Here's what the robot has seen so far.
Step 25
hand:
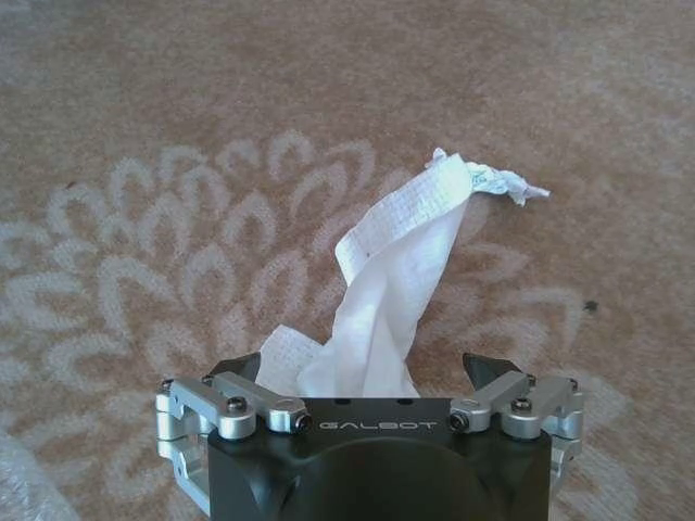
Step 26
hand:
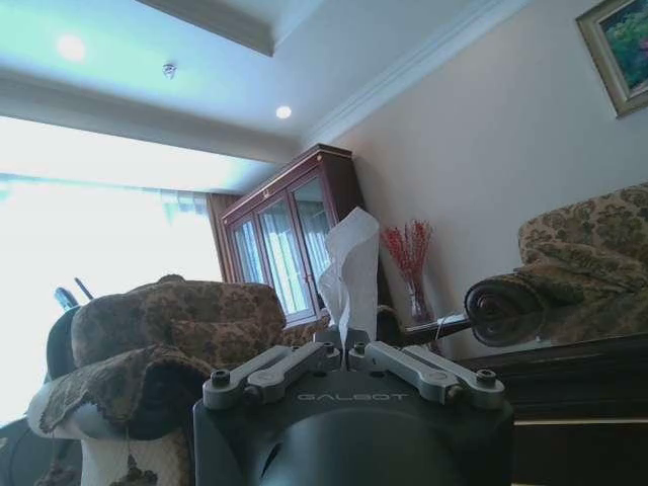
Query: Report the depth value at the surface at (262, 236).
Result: 385.1 centimetres
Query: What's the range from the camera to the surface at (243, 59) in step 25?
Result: 40.4 centimetres
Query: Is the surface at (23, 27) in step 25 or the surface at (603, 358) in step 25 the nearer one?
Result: The surface at (603, 358) in step 25
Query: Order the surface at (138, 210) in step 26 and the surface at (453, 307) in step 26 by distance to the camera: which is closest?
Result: The surface at (453, 307) in step 26
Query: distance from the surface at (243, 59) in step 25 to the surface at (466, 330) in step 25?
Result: 32.6 centimetres
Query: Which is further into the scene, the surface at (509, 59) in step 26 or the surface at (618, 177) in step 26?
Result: The surface at (509, 59) in step 26
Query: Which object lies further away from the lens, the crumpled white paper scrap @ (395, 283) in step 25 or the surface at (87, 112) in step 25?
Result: The surface at (87, 112) in step 25
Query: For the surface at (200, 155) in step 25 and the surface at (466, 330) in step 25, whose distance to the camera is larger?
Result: The surface at (200, 155) in step 25
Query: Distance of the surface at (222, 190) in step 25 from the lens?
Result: 31.6 centimetres
